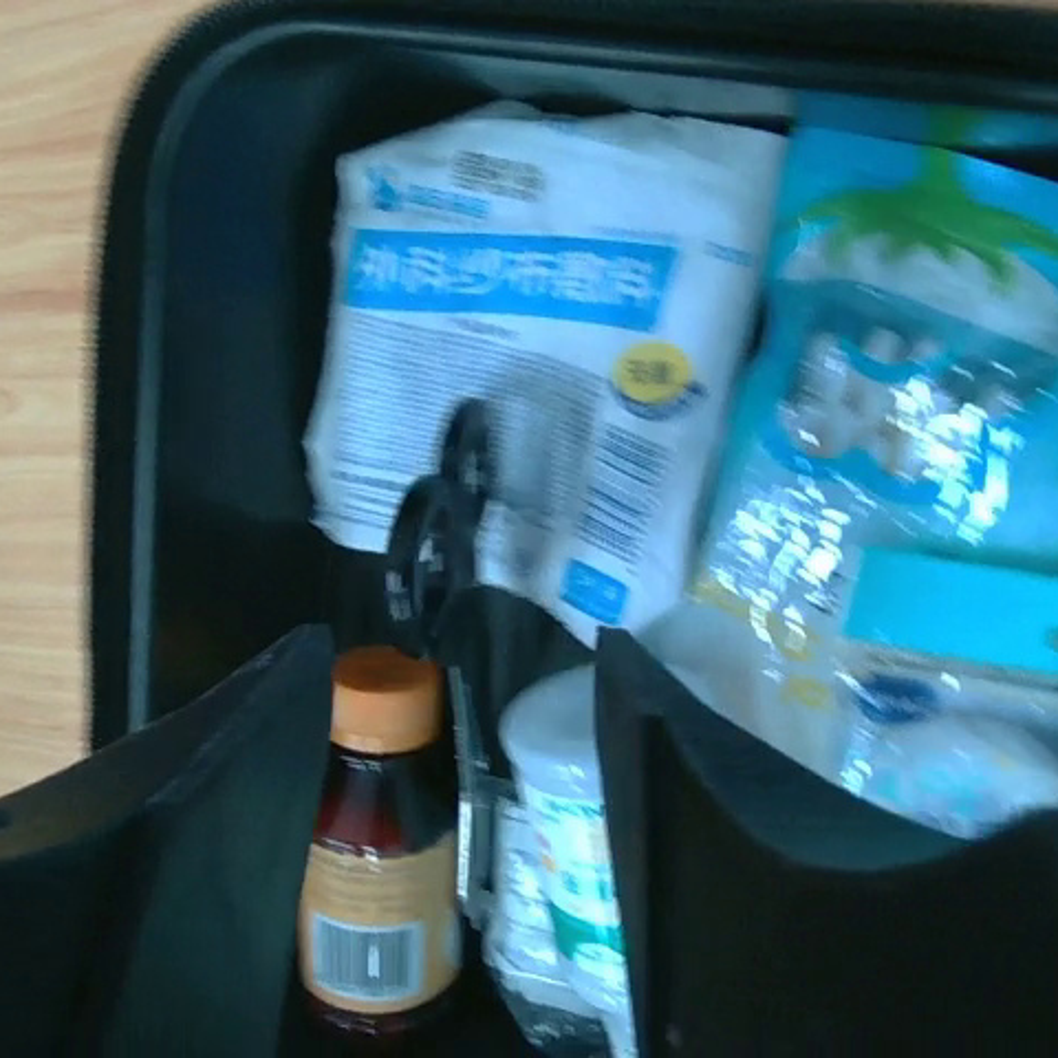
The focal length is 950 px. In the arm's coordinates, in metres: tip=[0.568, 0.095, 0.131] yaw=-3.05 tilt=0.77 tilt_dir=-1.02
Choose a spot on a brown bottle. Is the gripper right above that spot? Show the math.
Brown bottle: pixel (380, 920)
Where the gripper would land: (588, 562)
Offset right in the image: about -0.048 m
Offset up in the image: about -0.091 m
Image right, in the arm's axes = (cos(yaw), sin(yaw)) = (cos(-3.05), sin(-3.05)) = (-0.996, -0.091)
Image up, in the arm's axes = (-sin(yaw), cos(yaw)) = (0.091, -0.996)
Move = offset right * image right + offset up * image up = -0.048 * (-0.996, -0.091) + (-0.091) * (0.091, -0.996) = (0.040, 0.095) m
New position = tip + move = (0.568, 0.095) + (0.040, 0.095) = (0.608, 0.190) m
Length of the move = sqrt(0.040^2 + 0.095^2) = 0.103 m
Lined up (within 0.02 m)? 0.103 >= 0.02, so no
